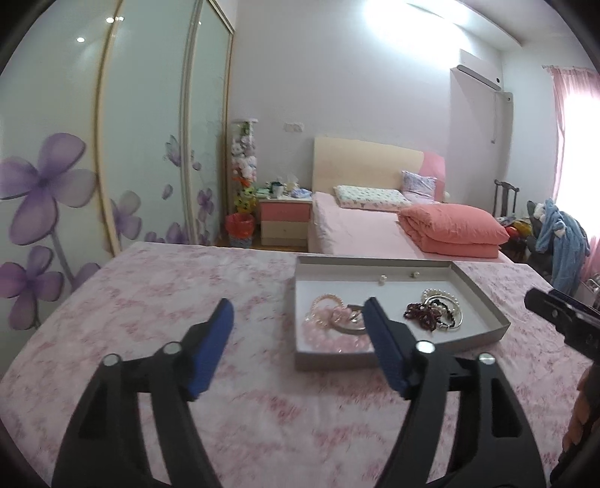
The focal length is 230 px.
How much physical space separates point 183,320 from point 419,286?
38.8cm

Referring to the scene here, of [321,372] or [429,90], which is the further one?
[429,90]

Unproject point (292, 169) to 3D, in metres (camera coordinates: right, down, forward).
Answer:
(-0.064, -0.740, 2.184)

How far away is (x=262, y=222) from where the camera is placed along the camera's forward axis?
6.713 ft

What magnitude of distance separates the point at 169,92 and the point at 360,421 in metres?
1.545

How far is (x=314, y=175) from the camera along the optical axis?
2.128m

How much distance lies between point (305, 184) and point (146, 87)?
1718mm

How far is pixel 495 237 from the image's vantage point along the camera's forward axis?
1.071 m

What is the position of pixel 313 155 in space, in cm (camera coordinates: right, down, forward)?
(13.7, -85.0, 207.5)

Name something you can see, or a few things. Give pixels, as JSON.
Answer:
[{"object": "pink bead bracelet", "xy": [330, 338]}, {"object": "metal bangle", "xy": [347, 323]}]

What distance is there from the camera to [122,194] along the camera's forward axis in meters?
0.778

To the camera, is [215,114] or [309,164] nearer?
[215,114]

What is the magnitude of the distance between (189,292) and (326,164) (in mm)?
2001

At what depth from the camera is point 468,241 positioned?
109.9cm

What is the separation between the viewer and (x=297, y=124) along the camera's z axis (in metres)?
2.003

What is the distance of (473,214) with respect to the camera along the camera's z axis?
1.160 m

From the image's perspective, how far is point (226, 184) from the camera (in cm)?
215.3

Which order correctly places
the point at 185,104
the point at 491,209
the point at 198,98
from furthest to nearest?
1. the point at 491,209
2. the point at 198,98
3. the point at 185,104
